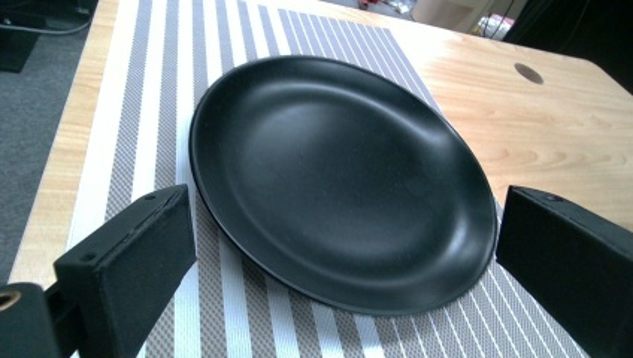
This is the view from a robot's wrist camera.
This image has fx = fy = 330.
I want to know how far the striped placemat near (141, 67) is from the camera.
240mm
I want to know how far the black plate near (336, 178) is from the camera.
230mm
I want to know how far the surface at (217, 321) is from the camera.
156mm
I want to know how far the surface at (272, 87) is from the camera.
250mm
